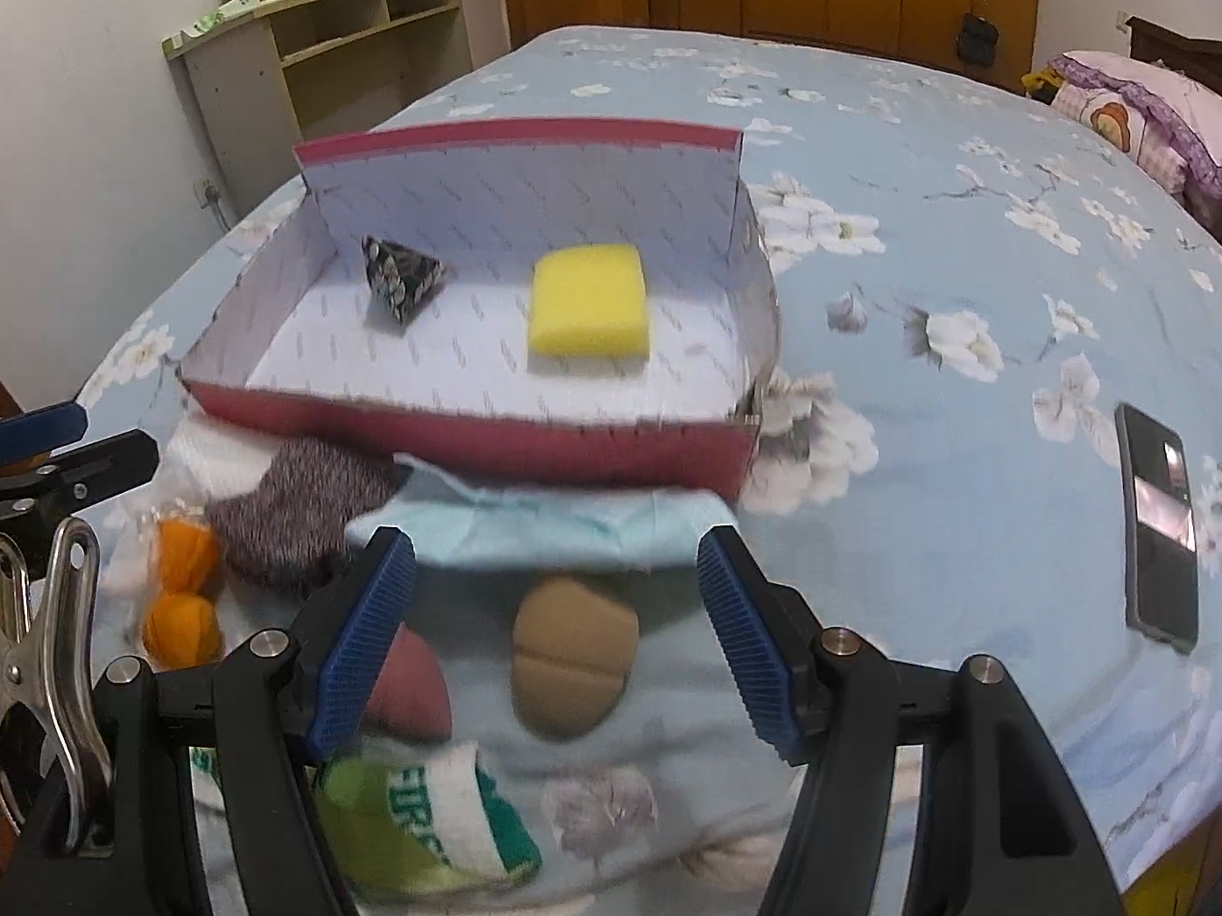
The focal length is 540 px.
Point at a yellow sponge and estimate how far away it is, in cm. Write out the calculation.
Position in the image: (589, 303)
Endpoints: (530, 302), (646, 302)
Apparent size = 646 - 530 = 116 px
Physical size ≈ 5.8 cm
Distance from the camera = focal length × physical size / apparent size = 540 × 5.8 / 116 = 27.0 cm
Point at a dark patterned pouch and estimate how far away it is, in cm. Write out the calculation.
Position in the image: (400, 277)
Endpoints: (371, 296), (415, 250)
Apparent size = √((415 - 371)² + (296 - 250)²) = 64 px
Physical size ≈ 3.5 cm
Distance from the camera = focal length × physical size / apparent size = 540 × 3.5 / 64 = 29.5 cm
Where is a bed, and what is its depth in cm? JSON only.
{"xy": [952, 229], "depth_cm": 34.6}
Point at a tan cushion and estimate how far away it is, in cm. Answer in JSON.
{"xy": [571, 671], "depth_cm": 14.6}
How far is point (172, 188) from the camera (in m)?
1.151
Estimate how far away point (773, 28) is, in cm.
206.4
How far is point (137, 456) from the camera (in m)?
0.141
